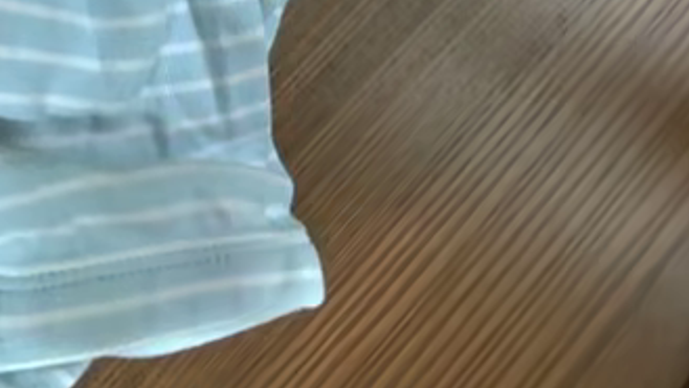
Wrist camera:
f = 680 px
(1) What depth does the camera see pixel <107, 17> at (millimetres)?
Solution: 157 millimetres
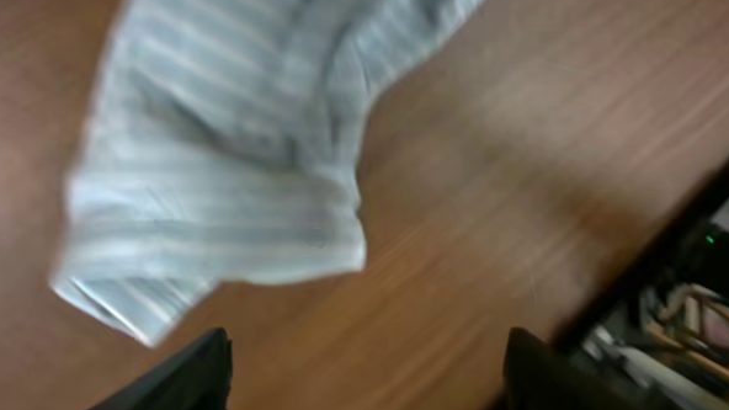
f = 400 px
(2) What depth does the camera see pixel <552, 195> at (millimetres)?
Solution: 291 millimetres
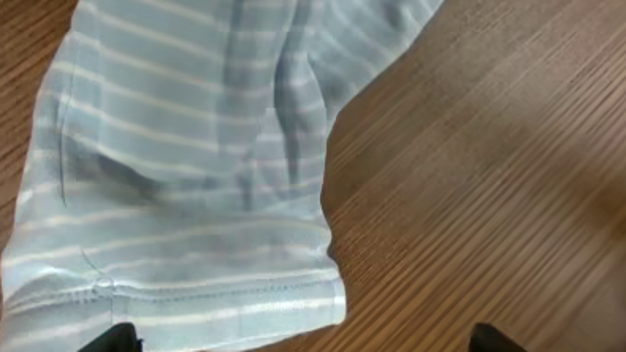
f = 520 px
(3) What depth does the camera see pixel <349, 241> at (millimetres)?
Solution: 230 millimetres
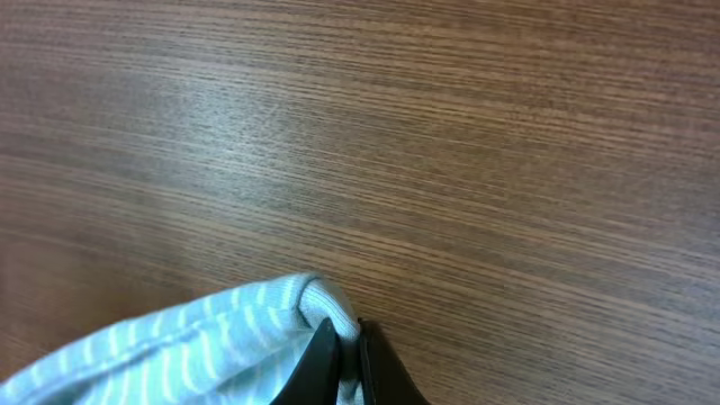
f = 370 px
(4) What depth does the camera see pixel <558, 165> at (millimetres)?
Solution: 145 millimetres
